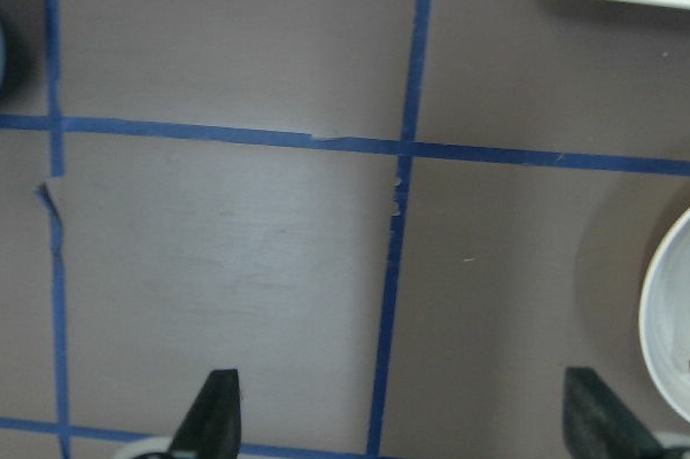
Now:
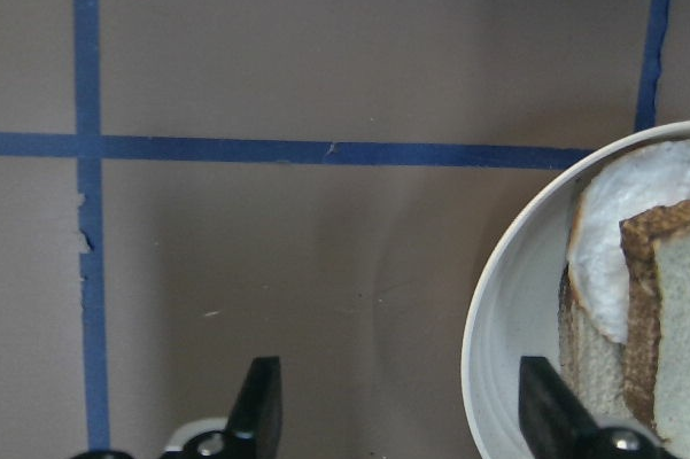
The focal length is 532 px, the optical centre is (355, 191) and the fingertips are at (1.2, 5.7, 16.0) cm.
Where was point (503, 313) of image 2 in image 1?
[665, 276]
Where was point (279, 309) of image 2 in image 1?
[512, 261]
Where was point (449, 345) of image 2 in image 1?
[624, 294]
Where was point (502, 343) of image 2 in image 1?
[662, 296]
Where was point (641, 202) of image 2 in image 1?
out of view
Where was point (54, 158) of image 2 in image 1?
[385, 155]
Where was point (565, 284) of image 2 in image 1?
out of view
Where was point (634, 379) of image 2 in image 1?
out of view
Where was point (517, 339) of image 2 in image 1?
[673, 294]
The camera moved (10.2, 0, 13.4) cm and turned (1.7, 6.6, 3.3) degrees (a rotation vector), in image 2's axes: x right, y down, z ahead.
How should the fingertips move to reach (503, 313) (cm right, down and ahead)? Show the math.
Same point in image 1: (665, 276)
Lens distortion: small
With the camera's turn undone = (665, 276) rotated by (-1.7, -6.6, -3.3) degrees = (593, 272)
Shift in x = 593 − 503 = 90 px
Pixels from centre = 593 − 355 = 238 px
Depth = (focal length × move right − pixels from centre × move ahead) / shift = (532 × 10.2 − 238 × 13.4) / 90 = (5426.4 − 3189.2) / 90 = 2237.2 / 90 = 24.9 cm
Right of the camera = (x − centre x) × depth / focal length = (503 − 355) × 24.9 / 532 = 6.9 cm
Down from the camera = (y − centre y) × depth / focal length = (313 − 191) × 24.9 / 532 = 5.7 cm
Offset = (right, down, depth) − fingertips = (6.9, 5.7, 24.9) − (1.2, 5.7, 16.0) = (5.7, 0.0, 8.9) cm
Between the fingers? no
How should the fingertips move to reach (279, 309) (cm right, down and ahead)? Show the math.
Same point in image 1: (512, 261)
Lens distortion: small
With the camera's turn undone = (512, 261) rotated by (-1.7, -6.6, -3.3) degrees = (452, 268)
Shift in x = 452 − 279 = 173 px
Pixels from centre = 452 − 355 = 97 px
Depth = (focal length × move right − pixels from centre × move ahead) / shift = (532 × 10.2 − 97 × 13.4) / 173 = (5426.4 − 1299.8) / 173 = 4126.6 / 173 = 23.9 cm
Right of the camera = (x − centre x) × depth / focal length = (279 − 355) × 23.9 / 532 = -3.4 cm
Down from the camera = (y − centre y) × depth / focal length = (309 − 191) × 23.9 / 532 = 5.3 cm
Offset = (right, down, depth) − fingertips = (-3.4, 5.3, 23.9) − (1.2, 5.7, 16.0) = (-4.6, -0.4, 7.9) cm
Between the fingers? no
